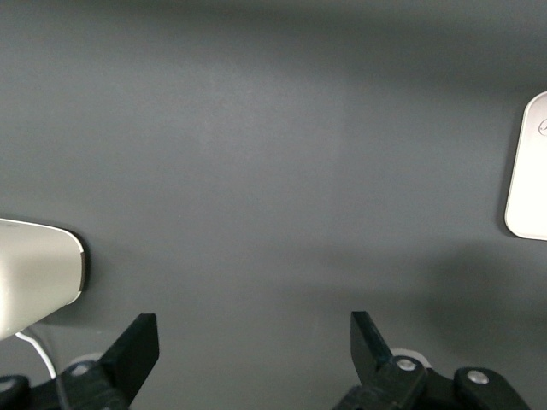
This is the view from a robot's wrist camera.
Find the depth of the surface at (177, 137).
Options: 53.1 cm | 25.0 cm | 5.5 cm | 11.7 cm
53.1 cm
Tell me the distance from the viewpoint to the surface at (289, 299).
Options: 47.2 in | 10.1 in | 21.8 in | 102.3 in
21.8 in
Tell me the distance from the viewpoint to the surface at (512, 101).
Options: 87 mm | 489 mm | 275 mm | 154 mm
489 mm
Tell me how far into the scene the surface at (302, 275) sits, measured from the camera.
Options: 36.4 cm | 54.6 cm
54.6 cm
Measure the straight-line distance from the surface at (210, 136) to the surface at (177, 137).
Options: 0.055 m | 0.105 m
0.055 m
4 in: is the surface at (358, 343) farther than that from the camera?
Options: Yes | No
Yes
